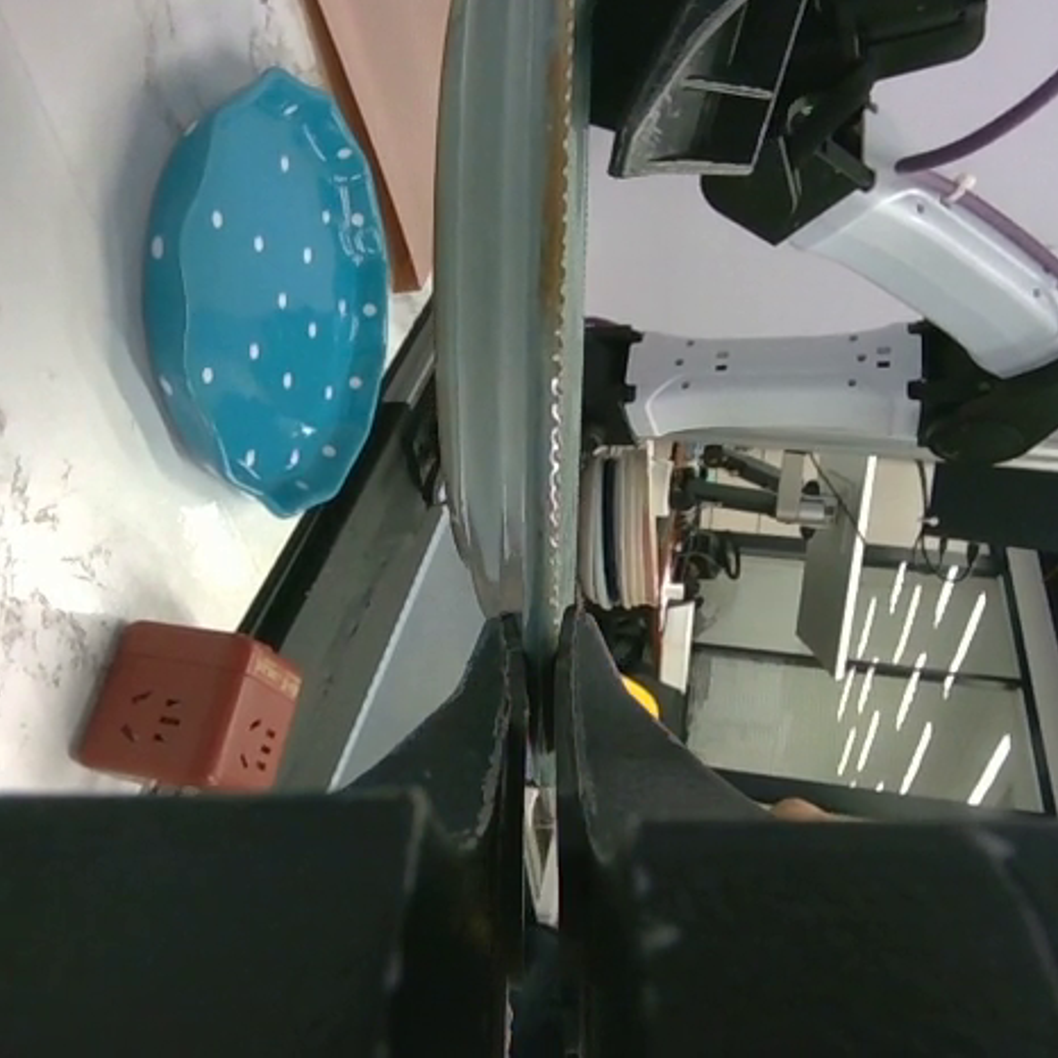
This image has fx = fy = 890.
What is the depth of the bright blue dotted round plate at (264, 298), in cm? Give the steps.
Actual span: about 18.1 cm
Edge pixels: (265, 73), (265, 502)
Span in pixels = 502 - 73 = 429 px
Distance from the camera = focal length * actual span / span in pixels = 890 * 18.1 / 429 = 37.6 cm
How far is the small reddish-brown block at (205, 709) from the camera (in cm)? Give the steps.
Actual span: about 7.1 cm
Edge pixels: (103, 688), (289, 727)
Span in pixels = sqrt((289 - 103)^2 + (727 - 688)^2) = 190 px
Distance from the camera = focal length * actual span / span in pixels = 890 * 7.1 / 190 = 33.3 cm
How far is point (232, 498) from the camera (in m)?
0.413
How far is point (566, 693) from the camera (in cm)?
10.4
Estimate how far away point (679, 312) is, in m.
0.971
